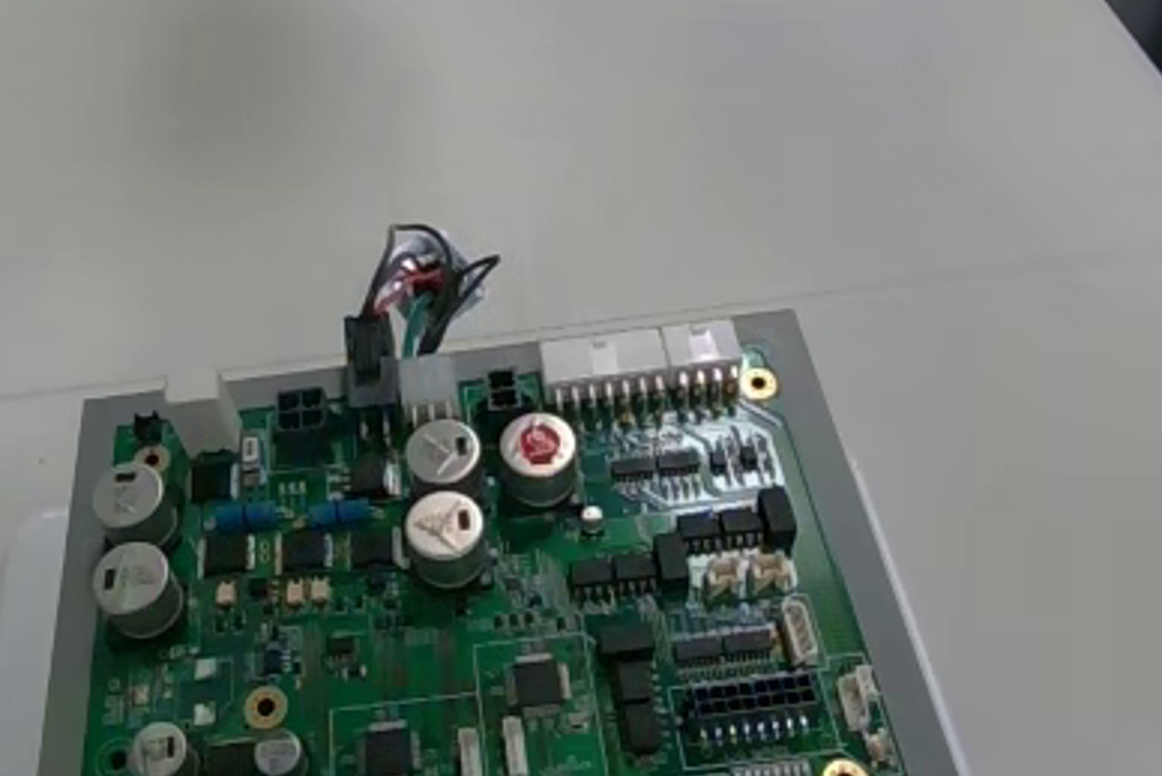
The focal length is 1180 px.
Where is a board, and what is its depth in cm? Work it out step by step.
Position in the image: (765, 675)
Opposite edges: (88, 717), (863, 641)
Size in pixels = √((863 - 88)² + (717 - 641)²) = 779 px
Actual size ≈ 17.2 cm
Depth = focal length × actual size / size in pixels = 1180 × 17.2 / 779 = 26.1 cm
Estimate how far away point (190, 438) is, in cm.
29.8
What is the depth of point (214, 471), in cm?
30.0
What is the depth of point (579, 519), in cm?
28.1
